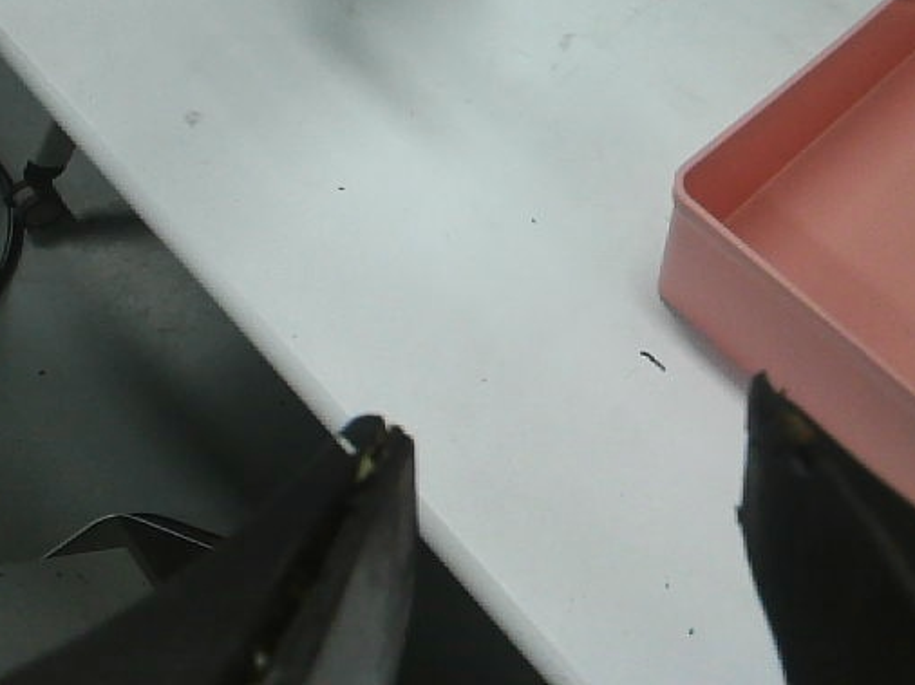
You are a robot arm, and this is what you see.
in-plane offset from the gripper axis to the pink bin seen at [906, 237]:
Right: 19.1 centimeters, down: 11.0 centimeters
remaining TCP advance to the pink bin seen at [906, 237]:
37.4 centimeters
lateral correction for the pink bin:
Right
